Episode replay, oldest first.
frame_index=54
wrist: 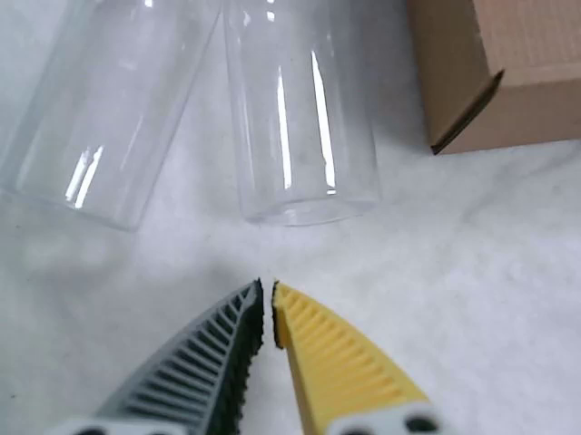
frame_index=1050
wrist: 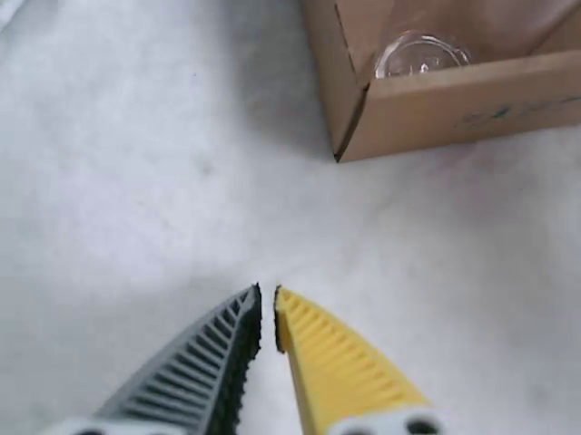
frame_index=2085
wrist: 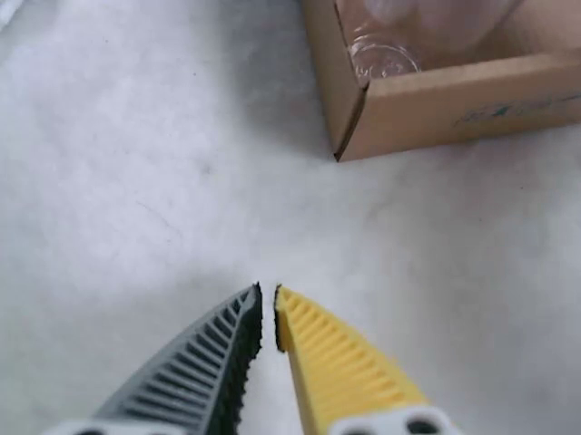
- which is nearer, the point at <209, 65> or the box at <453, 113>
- The box at <453, 113>.
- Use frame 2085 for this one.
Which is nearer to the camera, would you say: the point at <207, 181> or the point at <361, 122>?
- The point at <361, 122>.
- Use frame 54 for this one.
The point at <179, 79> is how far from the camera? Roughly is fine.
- 6 inches.
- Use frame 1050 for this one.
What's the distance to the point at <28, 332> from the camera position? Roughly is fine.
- 5 inches.
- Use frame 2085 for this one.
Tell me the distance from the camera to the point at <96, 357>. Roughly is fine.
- 5 inches.
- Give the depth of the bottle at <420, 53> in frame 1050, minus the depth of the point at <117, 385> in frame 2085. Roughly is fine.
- 1 inch.
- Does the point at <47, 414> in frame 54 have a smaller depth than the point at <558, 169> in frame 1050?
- Yes.
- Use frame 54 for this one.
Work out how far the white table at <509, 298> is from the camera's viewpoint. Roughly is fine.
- 6 inches.
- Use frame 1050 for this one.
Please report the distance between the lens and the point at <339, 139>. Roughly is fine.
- 6 inches.
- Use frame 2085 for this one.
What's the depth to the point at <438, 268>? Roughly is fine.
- 6 inches.
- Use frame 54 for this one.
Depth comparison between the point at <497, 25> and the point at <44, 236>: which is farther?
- The point at <44, 236>.
